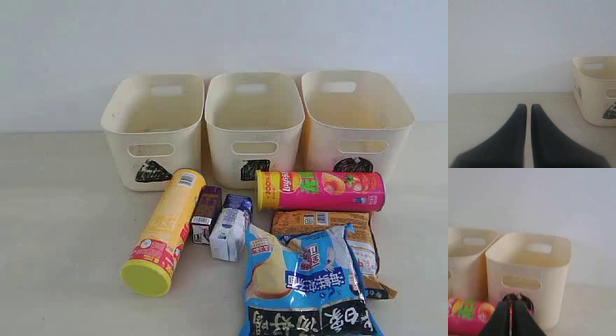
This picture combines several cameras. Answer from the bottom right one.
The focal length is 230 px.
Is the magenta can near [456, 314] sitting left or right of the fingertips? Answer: My answer: left.
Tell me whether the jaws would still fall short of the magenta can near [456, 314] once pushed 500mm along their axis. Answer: nope
